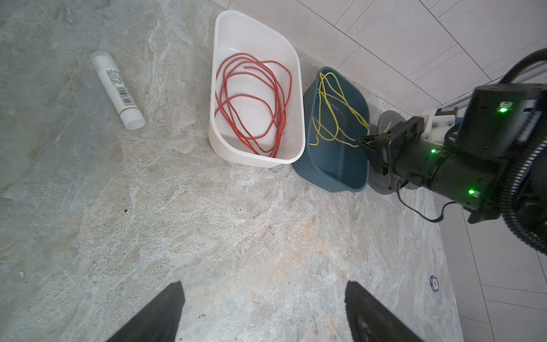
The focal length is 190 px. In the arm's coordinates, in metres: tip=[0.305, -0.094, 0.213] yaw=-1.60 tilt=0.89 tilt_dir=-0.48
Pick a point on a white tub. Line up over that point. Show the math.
White tub: at (257, 32)
Spot straight below the gripper: (191, 264)
Gap right in the image ≈ 0.066 m
Gap up in the image ≈ 0.373 m
Image right, in the arm's axes = (cos(yaw), sin(yaw)) = (cos(-1.60), sin(-1.60)) = (-0.029, -1.000)
Image up, in the arm's axes = (-sin(yaw), cos(yaw)) = (1.000, -0.029)
Move = gap right * image right + gap up * image up = 0.066 * (-0.029, -1.000) + 0.373 * (1.000, -0.029) = (0.371, -0.077) m
Target = tip + move = (0.305, -0.094) + (0.371, -0.077) = (0.676, -0.171) m
Length of the move = sqrt(0.371^2 + (-0.077)^2) = 0.379 m
Lined up already (within 0.02 m)? 0.379 >= 0.02, so no
